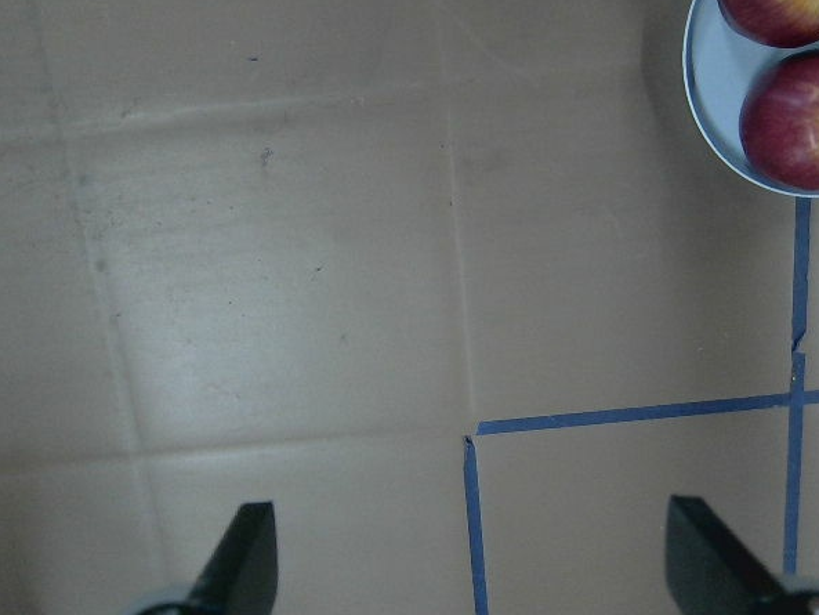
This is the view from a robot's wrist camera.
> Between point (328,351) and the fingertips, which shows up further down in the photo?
The fingertips
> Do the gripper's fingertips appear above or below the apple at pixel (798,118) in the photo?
Below
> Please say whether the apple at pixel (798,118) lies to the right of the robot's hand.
Yes
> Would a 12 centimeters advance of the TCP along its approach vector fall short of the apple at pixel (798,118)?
Yes
